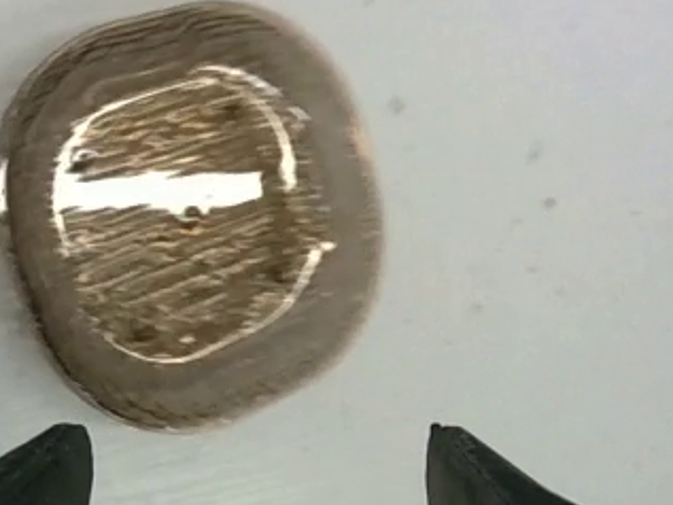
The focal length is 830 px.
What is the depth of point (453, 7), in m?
0.37
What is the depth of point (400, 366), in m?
0.38
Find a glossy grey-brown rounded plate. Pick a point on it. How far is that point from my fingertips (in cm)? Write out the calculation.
Where the fingertips would meet: at (255, 444), depth ≈ 14.9 cm
Glossy grey-brown rounded plate: at (185, 194), depth ≈ 29.9 cm
Forward = object depth - fingertip depth = 29.9 - 14.9 = 15.0 cm
Right of the fingertips ≈ -3.1 cm
Down from the fingertips ≈ -7.3 cm
Distance = √(forward² + right² + down²) = √(15.0² + (-3.1)² + (-7.3)²) = 17.0 cm
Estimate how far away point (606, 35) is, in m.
0.42
